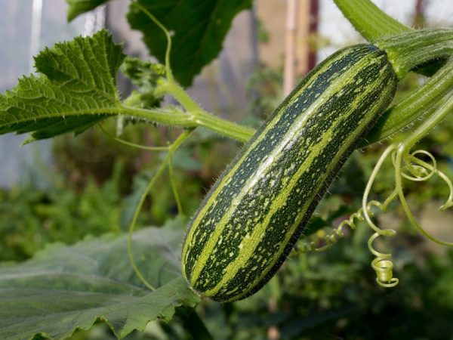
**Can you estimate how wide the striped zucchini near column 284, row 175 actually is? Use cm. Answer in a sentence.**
Side to side, the width of the striped zucchini near column 284, row 175 is about 5.4 cm.

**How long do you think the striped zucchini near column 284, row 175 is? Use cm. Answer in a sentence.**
The span of the striped zucchini near column 284, row 175 along its longest direction is 18.0 cm.

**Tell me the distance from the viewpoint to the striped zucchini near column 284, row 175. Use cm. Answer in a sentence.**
The distance between the lens and the striped zucchini near column 284, row 175 is 49.0 cm.

